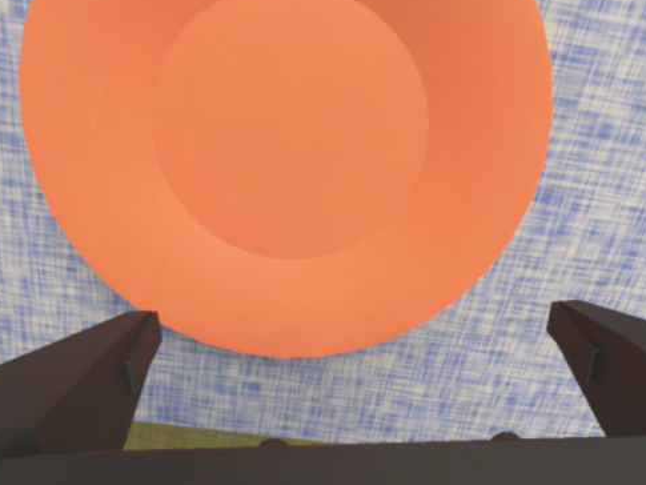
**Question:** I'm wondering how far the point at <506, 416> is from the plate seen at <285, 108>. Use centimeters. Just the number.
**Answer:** 19.8

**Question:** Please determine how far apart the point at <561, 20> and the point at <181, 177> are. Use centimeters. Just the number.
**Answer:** 16.1

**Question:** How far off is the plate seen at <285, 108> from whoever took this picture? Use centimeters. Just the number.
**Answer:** 17.6

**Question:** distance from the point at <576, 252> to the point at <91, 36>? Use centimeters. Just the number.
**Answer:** 21.8

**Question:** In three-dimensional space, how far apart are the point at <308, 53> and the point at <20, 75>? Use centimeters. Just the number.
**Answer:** 10.2

